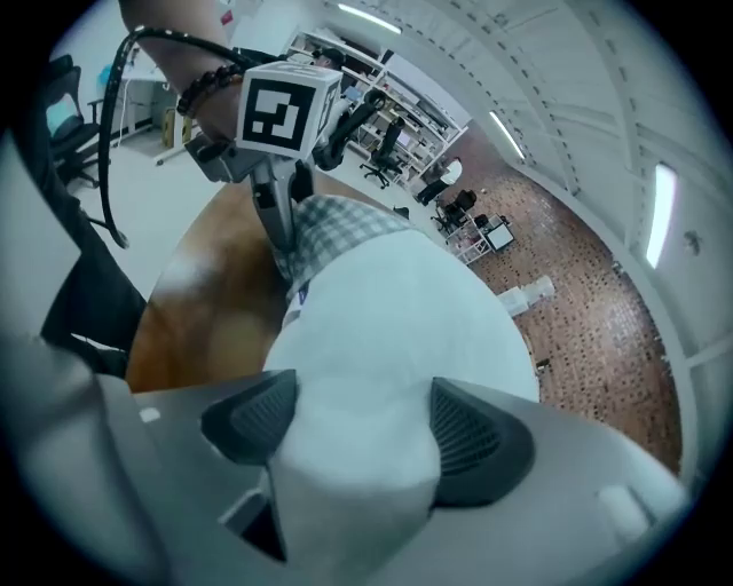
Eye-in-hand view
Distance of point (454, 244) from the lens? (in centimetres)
339 centimeters
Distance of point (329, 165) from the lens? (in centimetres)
133 centimeters
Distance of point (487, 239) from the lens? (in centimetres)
279 centimeters
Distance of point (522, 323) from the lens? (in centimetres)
208 centimeters
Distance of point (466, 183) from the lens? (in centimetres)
422 centimeters
